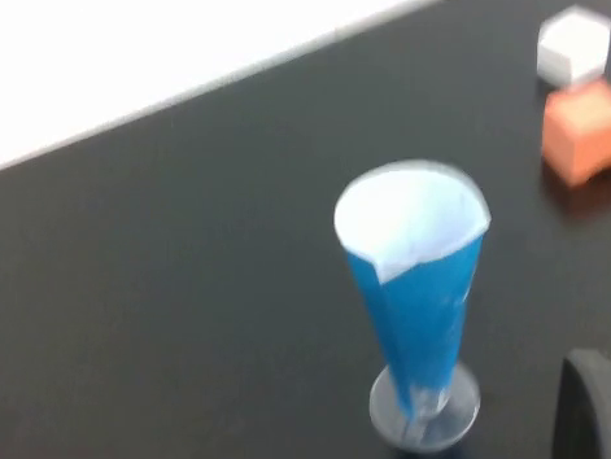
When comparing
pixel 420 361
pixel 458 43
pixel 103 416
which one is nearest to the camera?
pixel 420 361

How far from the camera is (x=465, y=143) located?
547 millimetres

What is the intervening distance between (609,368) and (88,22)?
1.767ft

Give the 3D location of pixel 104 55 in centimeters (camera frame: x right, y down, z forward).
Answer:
(-15.1, -13.2, 59.6)

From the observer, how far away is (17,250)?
52.9 cm

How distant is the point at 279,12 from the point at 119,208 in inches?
8.63

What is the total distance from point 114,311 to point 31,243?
0.327 feet

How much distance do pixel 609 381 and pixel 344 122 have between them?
19.49 inches

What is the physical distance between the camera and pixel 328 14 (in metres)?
0.670

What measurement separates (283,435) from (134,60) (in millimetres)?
339

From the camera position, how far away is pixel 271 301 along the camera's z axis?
0.463 meters

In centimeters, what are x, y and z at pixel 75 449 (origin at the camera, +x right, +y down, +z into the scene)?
(-11.6, 11.1, 40.6)

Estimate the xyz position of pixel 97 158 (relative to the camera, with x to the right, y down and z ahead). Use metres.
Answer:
(-0.156, -0.053, 0.597)

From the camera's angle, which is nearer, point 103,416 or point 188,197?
point 103,416

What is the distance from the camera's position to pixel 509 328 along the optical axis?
0.424 meters

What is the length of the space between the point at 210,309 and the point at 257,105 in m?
0.213

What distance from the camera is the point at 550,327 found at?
0.421 meters

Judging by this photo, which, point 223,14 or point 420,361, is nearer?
point 420,361

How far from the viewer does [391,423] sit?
1.279 feet

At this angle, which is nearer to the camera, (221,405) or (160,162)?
(221,405)

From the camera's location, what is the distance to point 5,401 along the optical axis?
43.5 centimetres

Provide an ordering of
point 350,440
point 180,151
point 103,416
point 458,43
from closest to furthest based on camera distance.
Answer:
point 350,440 → point 103,416 → point 180,151 → point 458,43

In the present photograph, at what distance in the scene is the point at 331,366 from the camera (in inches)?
16.61
